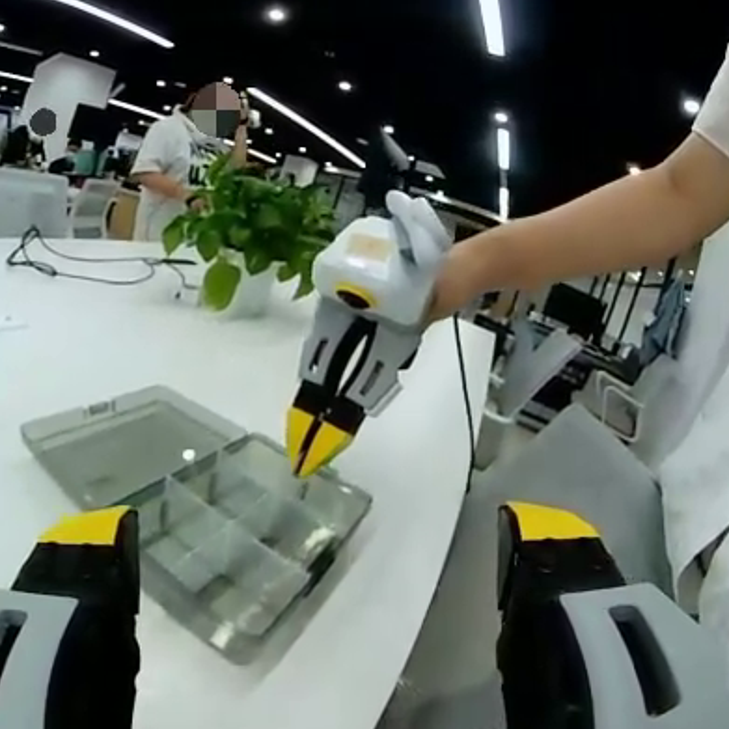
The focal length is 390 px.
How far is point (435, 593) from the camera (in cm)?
25.3
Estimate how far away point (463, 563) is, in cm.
27.5
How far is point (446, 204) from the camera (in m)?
5.227
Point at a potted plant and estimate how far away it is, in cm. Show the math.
Pixel: (261, 230)
Opposite edges: (223, 311), (267, 180)
Size in pixels = sqrt((267 - 223)^2 + (311 - 180)^2) = 138 px
Real size ≈ 26.0 cm
Depth = focal length * real size / size in pixels = 390 * 26.0 / 138 = 73.5 cm
